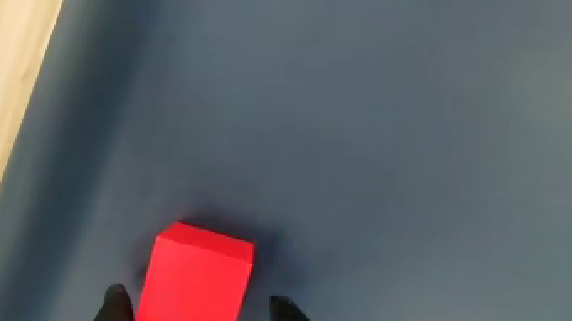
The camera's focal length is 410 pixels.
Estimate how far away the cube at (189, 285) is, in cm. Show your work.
Real span ~ 3.3 cm
Edge pixels: (146, 272), (243, 301)
Span in the image = sqrt((243 - 146)**2 + (301 - 272)**2) = 101 px
Distance from the camera = focal length * real span / span in the image = 410 * 3.3 / 101 = 13.4 cm
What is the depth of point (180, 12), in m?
0.14
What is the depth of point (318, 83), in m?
0.14
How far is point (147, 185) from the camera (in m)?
0.15
